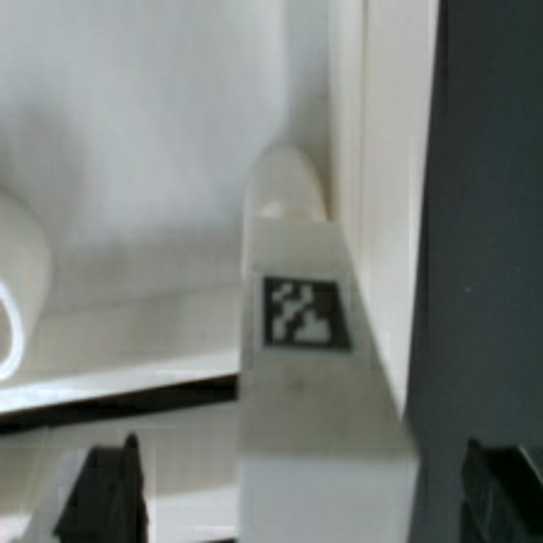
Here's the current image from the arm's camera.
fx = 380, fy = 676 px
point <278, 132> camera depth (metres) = 0.152
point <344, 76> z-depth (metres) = 0.125
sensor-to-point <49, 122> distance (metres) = 0.148
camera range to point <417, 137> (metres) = 0.127
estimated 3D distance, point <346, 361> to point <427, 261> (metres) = 0.108
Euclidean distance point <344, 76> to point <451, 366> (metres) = 0.118
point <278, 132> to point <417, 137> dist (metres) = 0.052
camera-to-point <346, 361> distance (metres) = 0.085
